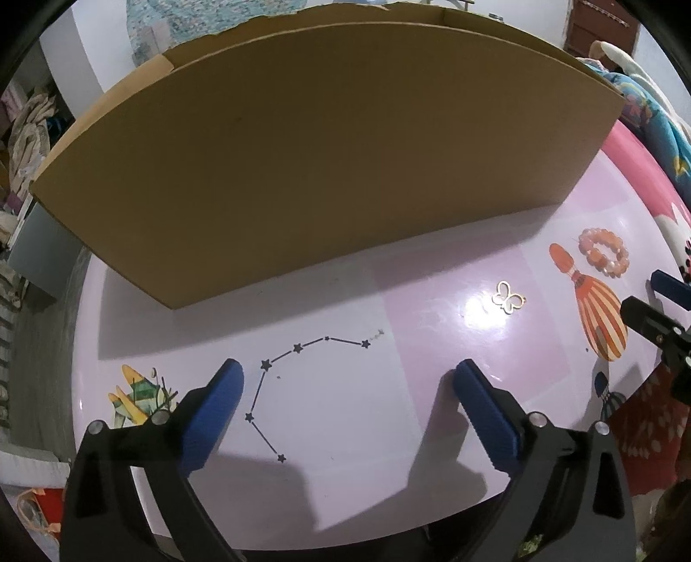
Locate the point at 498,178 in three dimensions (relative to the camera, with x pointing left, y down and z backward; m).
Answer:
(-0.079, -0.059, -0.113)

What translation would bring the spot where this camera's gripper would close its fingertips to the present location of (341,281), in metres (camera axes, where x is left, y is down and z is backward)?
(0.002, -0.040, -0.010)

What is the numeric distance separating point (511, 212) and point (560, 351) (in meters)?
0.097

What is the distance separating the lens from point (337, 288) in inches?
5.46

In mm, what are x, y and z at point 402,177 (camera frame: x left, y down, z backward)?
(-23, -46, -99)

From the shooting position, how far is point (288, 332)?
0.428 ft

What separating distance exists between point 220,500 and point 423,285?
15.9 centimetres

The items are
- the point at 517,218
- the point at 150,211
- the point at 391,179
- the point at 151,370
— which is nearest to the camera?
the point at 150,211

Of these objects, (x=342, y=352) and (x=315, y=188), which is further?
(x=342, y=352)

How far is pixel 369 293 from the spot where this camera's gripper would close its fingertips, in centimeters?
3.6

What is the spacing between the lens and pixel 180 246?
9.4cm

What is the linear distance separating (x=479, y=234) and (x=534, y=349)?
0.253 ft

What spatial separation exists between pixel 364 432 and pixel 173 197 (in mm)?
122

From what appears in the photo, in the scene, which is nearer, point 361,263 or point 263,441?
point 263,441

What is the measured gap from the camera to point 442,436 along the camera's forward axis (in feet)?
0.343

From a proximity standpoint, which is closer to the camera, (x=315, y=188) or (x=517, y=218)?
(x=315, y=188)

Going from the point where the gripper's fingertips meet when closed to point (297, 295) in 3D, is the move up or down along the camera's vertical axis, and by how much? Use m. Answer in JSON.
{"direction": "up", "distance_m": 0.033}

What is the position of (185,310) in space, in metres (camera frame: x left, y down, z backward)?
(0.097, 0.011, -0.139)

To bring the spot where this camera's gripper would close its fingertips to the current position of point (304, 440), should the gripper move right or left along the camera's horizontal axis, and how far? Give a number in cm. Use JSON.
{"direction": "left", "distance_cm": 1.9}

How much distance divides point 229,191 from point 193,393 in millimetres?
75

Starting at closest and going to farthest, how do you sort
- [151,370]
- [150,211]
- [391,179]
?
[150,211] → [391,179] → [151,370]

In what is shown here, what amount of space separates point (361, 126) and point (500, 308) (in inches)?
4.53

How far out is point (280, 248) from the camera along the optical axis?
0.121 metres

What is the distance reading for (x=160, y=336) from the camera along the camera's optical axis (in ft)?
0.436

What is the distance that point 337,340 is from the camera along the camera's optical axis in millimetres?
128

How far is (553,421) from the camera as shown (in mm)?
99

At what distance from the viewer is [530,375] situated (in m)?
0.111
